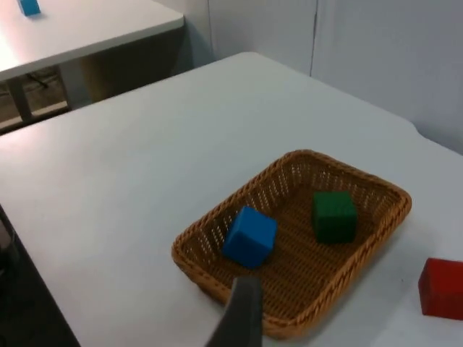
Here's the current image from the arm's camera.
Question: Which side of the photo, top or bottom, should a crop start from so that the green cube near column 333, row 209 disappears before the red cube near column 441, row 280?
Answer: Top.

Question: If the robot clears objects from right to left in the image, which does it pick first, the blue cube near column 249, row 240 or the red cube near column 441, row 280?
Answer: The red cube.

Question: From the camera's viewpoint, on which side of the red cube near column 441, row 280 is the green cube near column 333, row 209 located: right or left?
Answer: Left.

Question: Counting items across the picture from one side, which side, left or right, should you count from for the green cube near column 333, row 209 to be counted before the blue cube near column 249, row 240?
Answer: Right.

